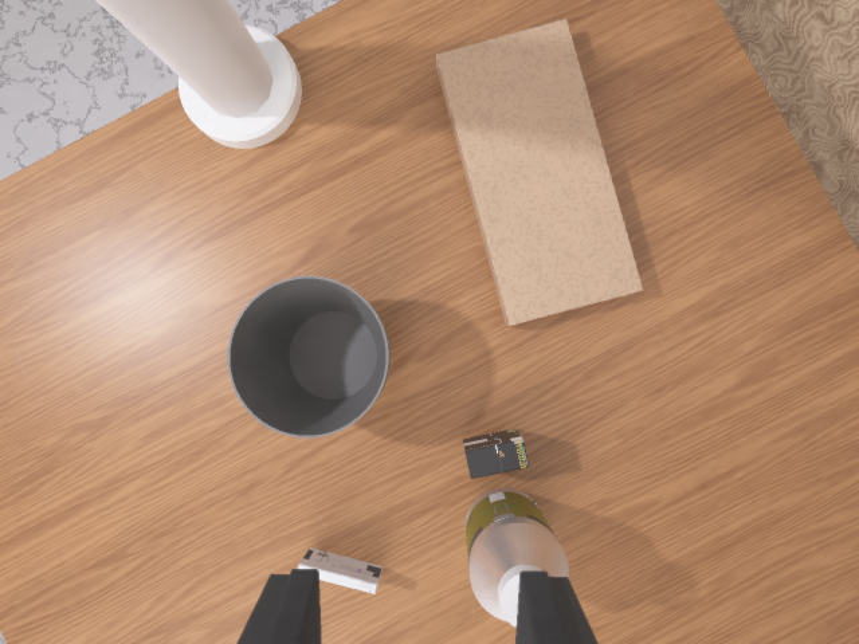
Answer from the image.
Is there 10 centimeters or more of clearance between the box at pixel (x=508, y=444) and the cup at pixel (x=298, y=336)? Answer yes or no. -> No.
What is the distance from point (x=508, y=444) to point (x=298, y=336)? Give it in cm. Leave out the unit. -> 18
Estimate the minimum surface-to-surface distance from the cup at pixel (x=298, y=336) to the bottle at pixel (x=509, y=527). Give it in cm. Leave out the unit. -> 10
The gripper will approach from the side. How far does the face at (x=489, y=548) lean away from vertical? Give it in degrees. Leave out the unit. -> 31
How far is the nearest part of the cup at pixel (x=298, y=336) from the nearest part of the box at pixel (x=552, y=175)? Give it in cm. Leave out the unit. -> 9
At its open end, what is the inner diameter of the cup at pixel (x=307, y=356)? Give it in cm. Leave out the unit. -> 10
